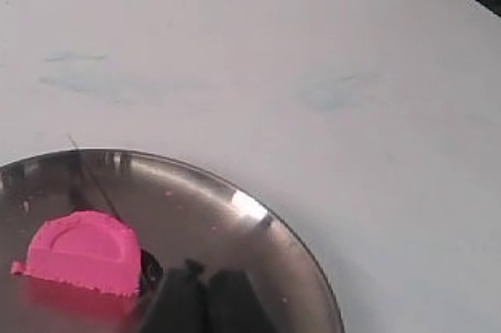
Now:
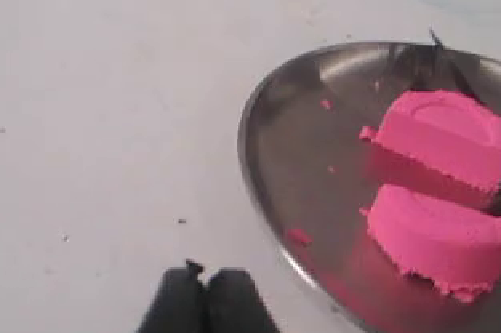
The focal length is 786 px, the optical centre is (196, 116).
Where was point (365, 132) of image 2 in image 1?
[16, 266]
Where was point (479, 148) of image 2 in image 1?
[113, 265]
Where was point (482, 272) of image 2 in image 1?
out of view
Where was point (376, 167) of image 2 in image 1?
[30, 301]
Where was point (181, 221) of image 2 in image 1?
out of view
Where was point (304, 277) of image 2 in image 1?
out of view
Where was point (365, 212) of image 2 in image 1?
out of view
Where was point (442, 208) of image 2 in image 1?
out of view
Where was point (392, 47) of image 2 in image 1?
[36, 162]
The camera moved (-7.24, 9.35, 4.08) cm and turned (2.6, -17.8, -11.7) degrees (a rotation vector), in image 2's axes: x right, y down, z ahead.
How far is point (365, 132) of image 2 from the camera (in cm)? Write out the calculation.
In image 1: (16, 266)
Lens distortion: small
With the camera's turn undone = (16, 266) rotated by (-2.6, 17.8, 11.7) degrees = (232, 284)
Parallax in y = 284 - 132 = 152 px
Pixels from centre = 284 - 116 = 168 px
Depth = (focal length * move down - pixels from centre * move ahead) / parallax = (786 * 9.35 - 168 * 4.08) / 152 = (7349.1 - 685.44) / 152 = 6663.66 / 152 = 43.8 cm
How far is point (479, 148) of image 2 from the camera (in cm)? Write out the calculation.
In image 1: (113, 265)
Lens distortion: small
With the camera's turn undone = (113, 265) rotated by (-2.6, 17.8, 11.7) degrees = (325, 309)
Parallax in y = 309 - 148 = 161 px
Pixels from centre = 309 - 116 = 193 px
Depth = (focal length * move down - pixels from centre * move ahead) / parallax = (786 * 9.35 - 193 * 4.08) / 161 = (7349.1 - 787.44) / 161 = 6561.66 / 161 = 40.8 cm
